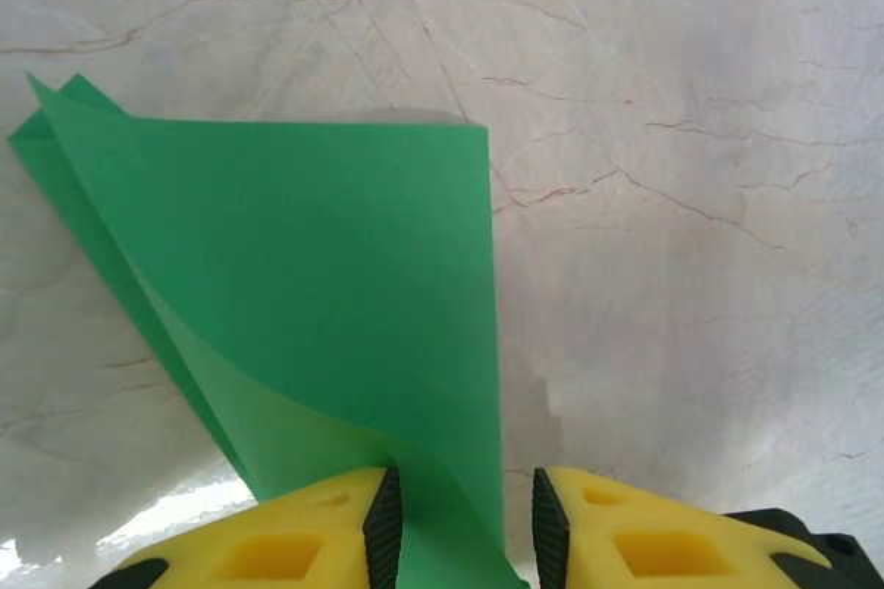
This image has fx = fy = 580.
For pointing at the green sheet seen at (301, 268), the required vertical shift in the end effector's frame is up.
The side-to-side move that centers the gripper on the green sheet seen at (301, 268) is 30 mm left.
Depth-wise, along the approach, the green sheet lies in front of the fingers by 28 mm.
